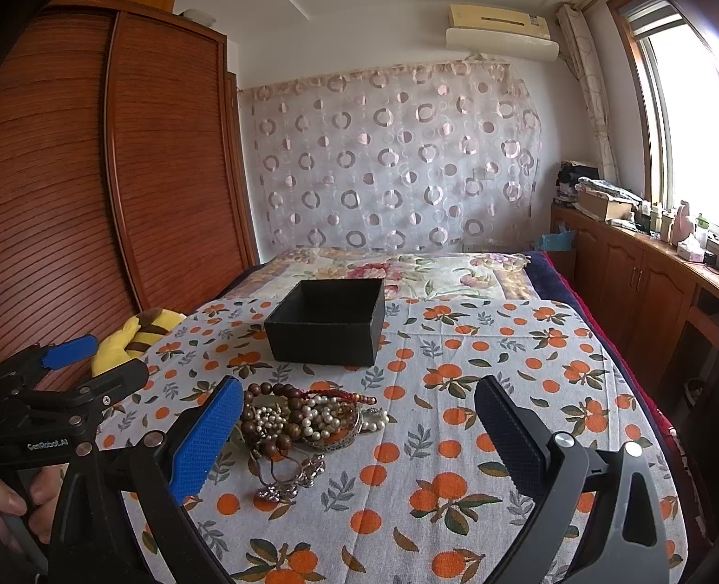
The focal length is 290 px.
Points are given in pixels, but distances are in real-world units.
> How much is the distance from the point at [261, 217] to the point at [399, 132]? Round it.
Measured point to point, the point at [261, 217] and the point at [399, 132] are 136 cm apart.
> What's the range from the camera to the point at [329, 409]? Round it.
Measured from the camera, the point at [329, 409] is 24 cm away.
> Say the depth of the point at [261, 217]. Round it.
The distance between the lens and the point at [261, 217] is 236 cm.
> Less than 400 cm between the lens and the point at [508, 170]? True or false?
true
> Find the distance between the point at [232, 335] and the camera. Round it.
Relative to the camera, the point at [232, 335] sits at a depth of 41 cm.
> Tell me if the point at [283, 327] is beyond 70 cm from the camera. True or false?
false
